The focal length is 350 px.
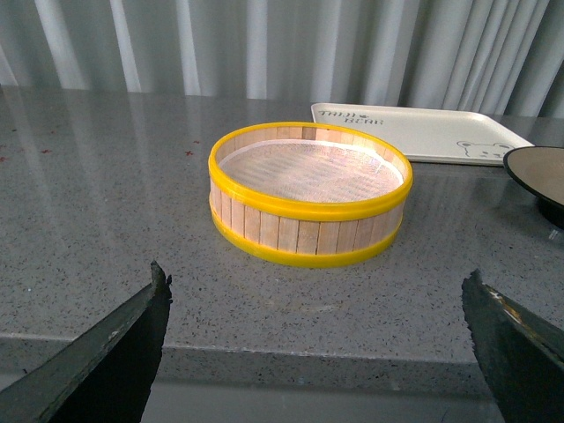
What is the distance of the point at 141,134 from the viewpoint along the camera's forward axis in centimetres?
59.0

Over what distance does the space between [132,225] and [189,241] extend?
0.225 feet

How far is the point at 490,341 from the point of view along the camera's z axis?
8.7 cm

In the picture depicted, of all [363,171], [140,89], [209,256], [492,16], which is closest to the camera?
[209,256]

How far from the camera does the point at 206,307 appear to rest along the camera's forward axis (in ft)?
0.905

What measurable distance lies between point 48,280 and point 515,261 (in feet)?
1.418

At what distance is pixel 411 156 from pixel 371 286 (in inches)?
12.39

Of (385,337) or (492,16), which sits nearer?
(385,337)

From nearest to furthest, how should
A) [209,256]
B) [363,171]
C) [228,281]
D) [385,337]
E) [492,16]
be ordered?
[385,337] < [228,281] < [209,256] < [363,171] < [492,16]

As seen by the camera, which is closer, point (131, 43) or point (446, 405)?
point (446, 405)

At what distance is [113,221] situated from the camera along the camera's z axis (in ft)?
1.210

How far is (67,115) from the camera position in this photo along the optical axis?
658mm

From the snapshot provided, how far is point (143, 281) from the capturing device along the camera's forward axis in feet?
0.974

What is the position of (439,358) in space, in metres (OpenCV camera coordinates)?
(0.112, 0.100, 0.247)

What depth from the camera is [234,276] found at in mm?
307

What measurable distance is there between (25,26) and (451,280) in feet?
3.148

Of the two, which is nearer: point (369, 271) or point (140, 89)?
point (369, 271)

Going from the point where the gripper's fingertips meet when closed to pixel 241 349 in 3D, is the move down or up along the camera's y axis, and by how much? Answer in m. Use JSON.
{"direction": "down", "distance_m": 0.071}

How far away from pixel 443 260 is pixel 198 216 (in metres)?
0.256

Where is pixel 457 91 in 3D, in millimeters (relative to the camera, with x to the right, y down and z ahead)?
(396, -284, 786)

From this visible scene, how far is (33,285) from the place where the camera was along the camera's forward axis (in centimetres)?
28.7

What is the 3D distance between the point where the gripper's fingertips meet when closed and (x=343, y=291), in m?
0.206

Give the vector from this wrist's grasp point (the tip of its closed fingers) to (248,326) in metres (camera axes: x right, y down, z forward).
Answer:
(-0.033, 0.060, 0.161)

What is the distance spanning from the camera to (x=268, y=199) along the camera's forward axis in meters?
0.295

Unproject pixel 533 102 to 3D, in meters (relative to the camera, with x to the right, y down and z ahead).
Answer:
(0.581, -0.264, 0.803)

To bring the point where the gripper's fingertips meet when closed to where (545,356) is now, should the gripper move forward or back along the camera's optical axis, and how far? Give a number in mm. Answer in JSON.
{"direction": "back", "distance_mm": 30}

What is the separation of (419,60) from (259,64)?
0.358m
